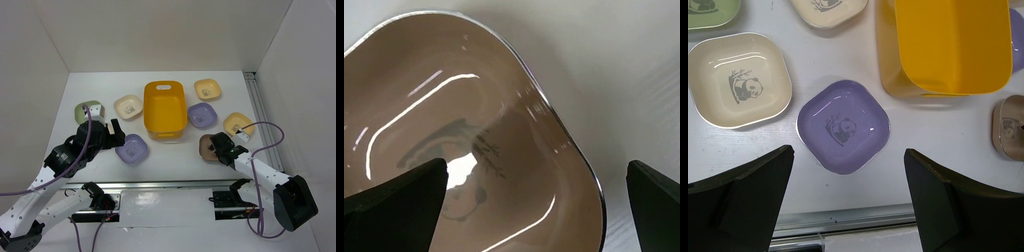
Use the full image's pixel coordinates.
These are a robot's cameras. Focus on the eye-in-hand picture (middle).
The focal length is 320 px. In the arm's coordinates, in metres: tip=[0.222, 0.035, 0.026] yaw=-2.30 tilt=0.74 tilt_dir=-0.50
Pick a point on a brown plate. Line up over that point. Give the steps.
Brown plate: at (501, 138)
Spot straight below the gripper: (543, 158)
Error right in the picture ≈ -0.023 m
Error up in the picture ≈ 0.010 m
Picture right, in the arm's axes = (cos(yaw), sin(yaw)) = (cos(-2.30), sin(-2.30)) = (-0.666, -0.746)
Picture up, in the arm's axes = (-sin(yaw), cos(yaw)) = (0.746, -0.666)
Move = error right · picture right + error up · picture up = -0.023 · (-0.666, -0.746) + 0.010 · (0.746, -0.666) = (0.023, 0.010) m
Target = tip + move = (0.222, 0.035) + (0.023, 0.010) = (0.245, 0.045) m
Length of the move = √(0.023² + 0.010²) = 0.025 m
Lined up already (within 0.02 m)? 0.025 ≥ 0.02, so no
